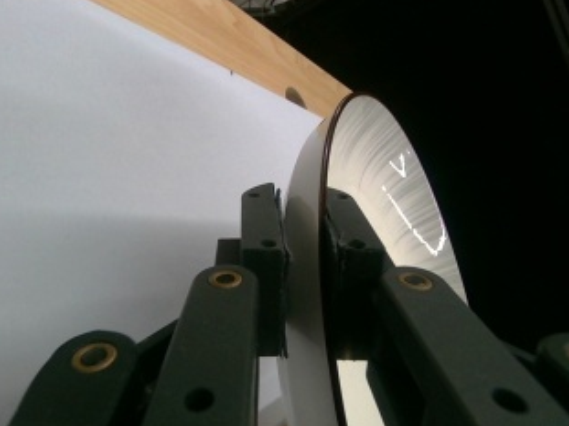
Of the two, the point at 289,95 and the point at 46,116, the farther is the point at 289,95.
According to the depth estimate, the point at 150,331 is 0.17 m from the camera.
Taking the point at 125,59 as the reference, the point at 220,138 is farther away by 0.05 m.
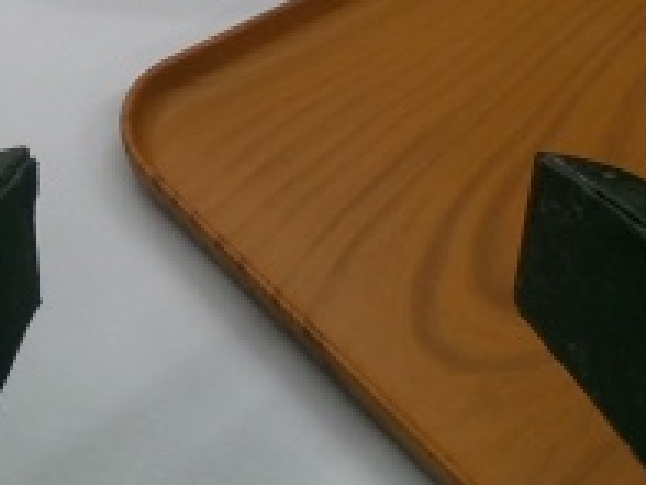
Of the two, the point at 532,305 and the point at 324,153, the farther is the point at 324,153.
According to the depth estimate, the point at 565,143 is 0.25 m from the camera.
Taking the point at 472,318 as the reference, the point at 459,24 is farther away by 0.08 m.
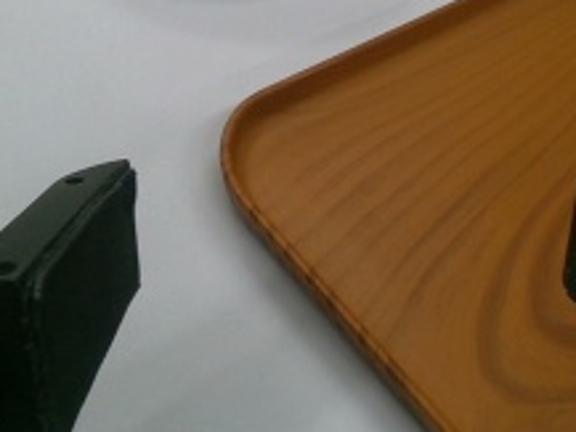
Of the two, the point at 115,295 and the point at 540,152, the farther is the point at 540,152.
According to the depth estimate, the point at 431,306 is 0.18 m from the camera.
